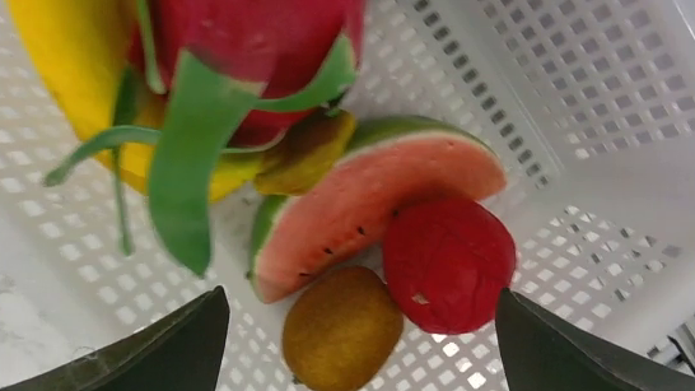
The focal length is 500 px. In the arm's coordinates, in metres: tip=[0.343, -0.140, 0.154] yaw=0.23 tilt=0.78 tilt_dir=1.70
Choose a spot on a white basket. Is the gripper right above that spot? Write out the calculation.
White basket: at (596, 91)
Going straight down, the gripper lands at: (338, 252)
Error right in the image ≈ 0.129 m
Error up in the image ≈ 0.082 m
Image right, in the arm's axes = (cos(yaw), sin(yaw)) = (cos(0.23), sin(0.23)) = (0.974, 0.228)
Image up, in the arm's axes = (-sin(yaw), cos(yaw)) = (-0.228, 0.974)
Move = error right × image right + error up × image up = 0.129 × (0.974, 0.228) + 0.082 × (-0.228, 0.974) = (0.107, 0.109) m
Target = tip + move = (0.343, -0.140) + (0.107, 0.109) = (0.450, -0.031) m
Distance to move = √(0.107² + 0.109²) = 0.153 m
Lined up (within 0.02 m)? 0.153 ≥ 0.02, so no
